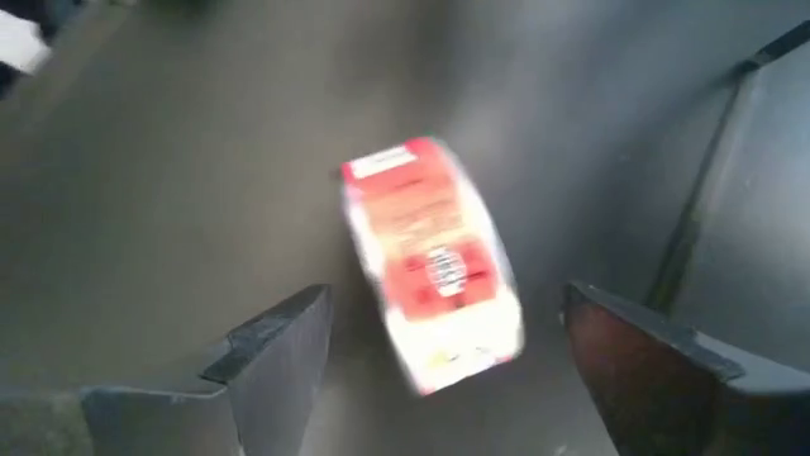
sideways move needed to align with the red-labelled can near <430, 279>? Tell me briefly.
Something like 0.6 cm left.
